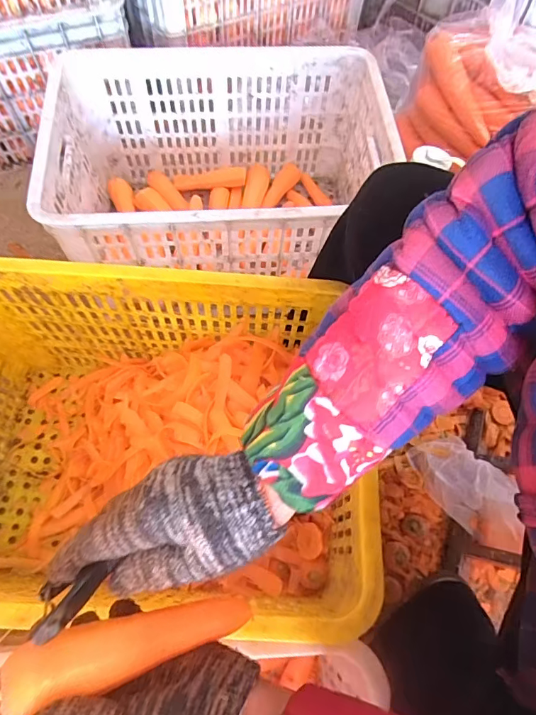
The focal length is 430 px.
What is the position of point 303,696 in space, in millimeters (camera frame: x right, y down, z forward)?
(19, 186, 239)

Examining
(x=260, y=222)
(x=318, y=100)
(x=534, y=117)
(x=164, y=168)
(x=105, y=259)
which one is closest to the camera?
(x=534, y=117)

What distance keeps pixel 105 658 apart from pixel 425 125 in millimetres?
936

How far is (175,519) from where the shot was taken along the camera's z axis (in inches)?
9.50

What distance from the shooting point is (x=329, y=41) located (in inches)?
39.91

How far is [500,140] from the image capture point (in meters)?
0.23

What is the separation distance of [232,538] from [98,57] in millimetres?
781

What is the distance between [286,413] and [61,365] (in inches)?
23.95

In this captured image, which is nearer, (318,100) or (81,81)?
(81,81)

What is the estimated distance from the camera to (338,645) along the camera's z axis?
1.189 feet

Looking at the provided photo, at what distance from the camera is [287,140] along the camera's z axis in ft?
2.87

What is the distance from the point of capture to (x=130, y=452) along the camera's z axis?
583 mm

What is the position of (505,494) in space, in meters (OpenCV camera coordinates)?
(0.341, 0.195, 0.622)

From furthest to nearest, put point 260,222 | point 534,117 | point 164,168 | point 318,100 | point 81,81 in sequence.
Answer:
1. point 164,168
2. point 318,100
3. point 81,81
4. point 260,222
5. point 534,117

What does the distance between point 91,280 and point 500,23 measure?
76.4 cm

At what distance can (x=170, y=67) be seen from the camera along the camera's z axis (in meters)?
0.72

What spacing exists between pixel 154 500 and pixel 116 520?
0.03 m

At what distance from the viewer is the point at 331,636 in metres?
0.36

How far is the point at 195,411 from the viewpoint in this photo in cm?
54.1

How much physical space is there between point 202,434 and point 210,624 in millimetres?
272

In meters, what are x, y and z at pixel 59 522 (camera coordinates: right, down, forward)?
(-0.304, 0.240, 0.634)

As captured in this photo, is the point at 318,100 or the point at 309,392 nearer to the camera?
the point at 309,392

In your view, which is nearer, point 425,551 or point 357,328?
point 357,328
